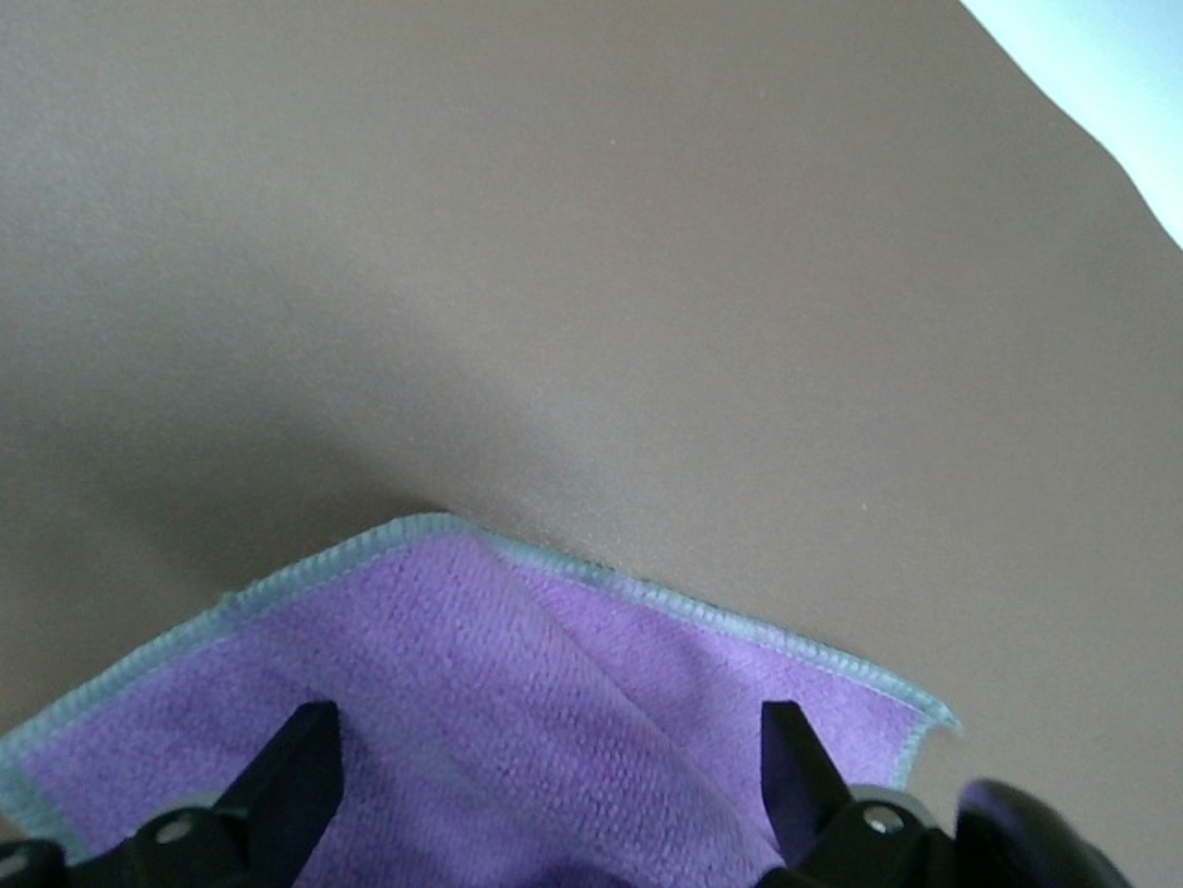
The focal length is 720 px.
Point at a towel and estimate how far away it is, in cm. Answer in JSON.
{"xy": [551, 713], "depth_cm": 14.5}
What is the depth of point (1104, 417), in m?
0.202
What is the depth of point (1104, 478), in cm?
20.0
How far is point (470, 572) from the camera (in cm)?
14.9
